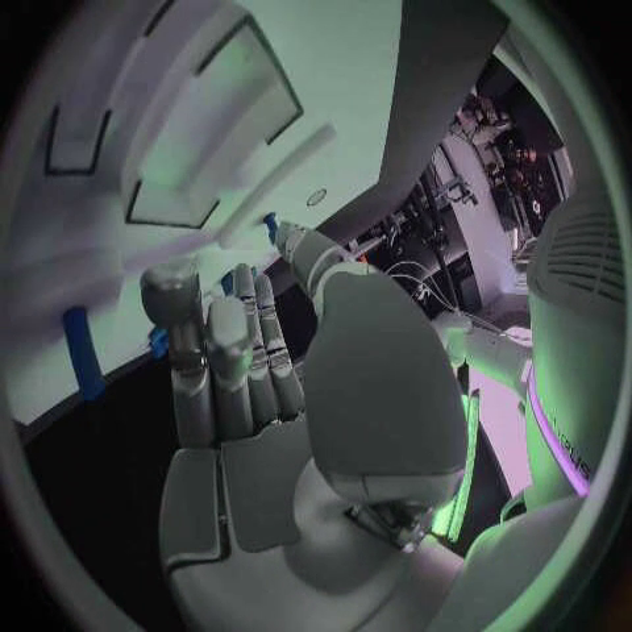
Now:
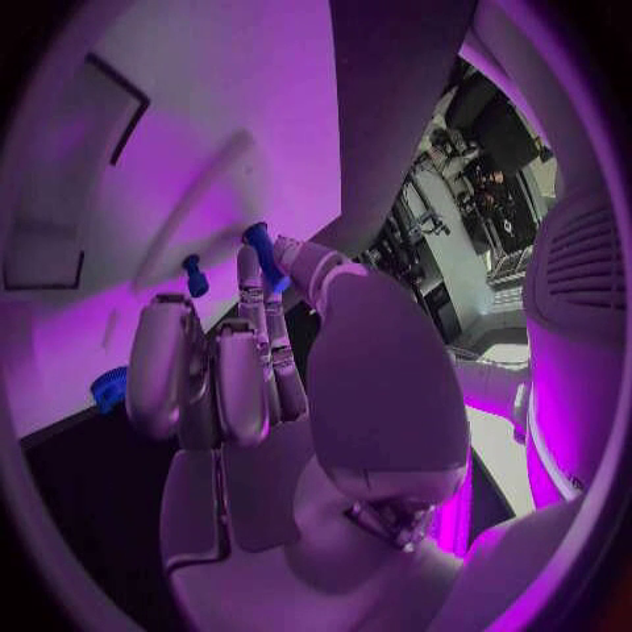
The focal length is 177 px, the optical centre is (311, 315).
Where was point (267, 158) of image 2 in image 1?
[338, 144]
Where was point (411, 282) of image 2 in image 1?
[435, 249]
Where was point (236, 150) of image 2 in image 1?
[321, 138]
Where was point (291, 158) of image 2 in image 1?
[353, 143]
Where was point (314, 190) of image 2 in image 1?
[362, 165]
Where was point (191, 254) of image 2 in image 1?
[271, 211]
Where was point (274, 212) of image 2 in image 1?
[332, 181]
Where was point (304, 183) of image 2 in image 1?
[357, 160]
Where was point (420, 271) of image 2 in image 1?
[444, 240]
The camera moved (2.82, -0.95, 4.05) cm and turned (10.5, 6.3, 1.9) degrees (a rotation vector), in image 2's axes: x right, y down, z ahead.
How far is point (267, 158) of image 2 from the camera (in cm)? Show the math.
In image 1: (338, 144)
Lens distortion: too large to triangulate
Estimated depth ≈ 8.2 cm
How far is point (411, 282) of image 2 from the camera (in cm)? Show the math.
In image 1: (435, 249)
Lens distortion: too large to triangulate
Estimated depth ≈ 53.6 cm
